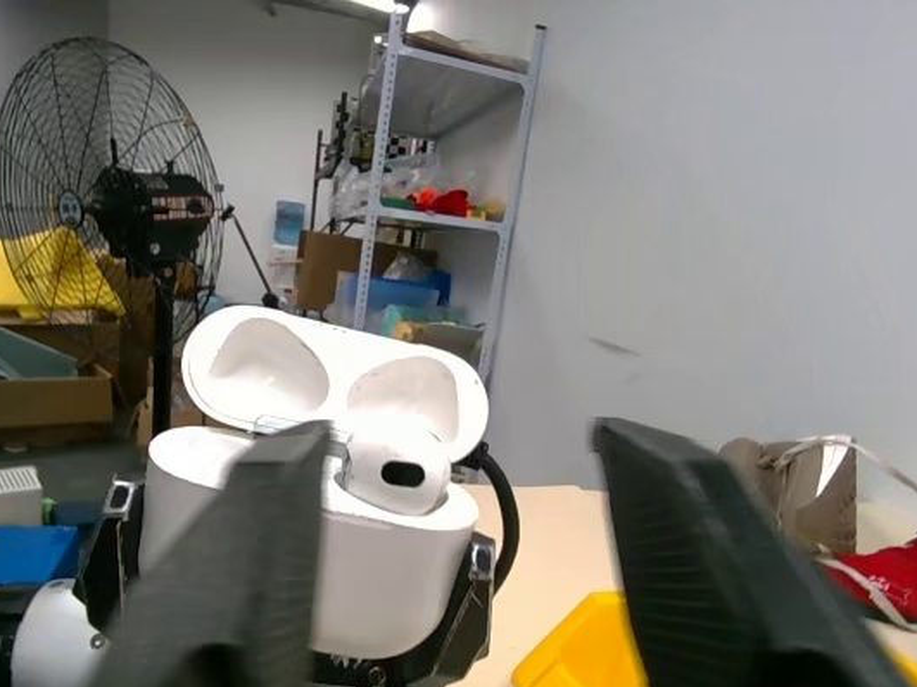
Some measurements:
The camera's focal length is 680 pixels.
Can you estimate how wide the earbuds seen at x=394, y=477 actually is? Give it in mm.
It measures about 24mm.
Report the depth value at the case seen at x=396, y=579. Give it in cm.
Depth: 15.0cm.
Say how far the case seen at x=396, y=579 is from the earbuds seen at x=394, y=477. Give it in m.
It comes to 0.023m.
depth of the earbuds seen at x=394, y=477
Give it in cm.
The camera is 14.9cm from the earbuds seen at x=394, y=477.
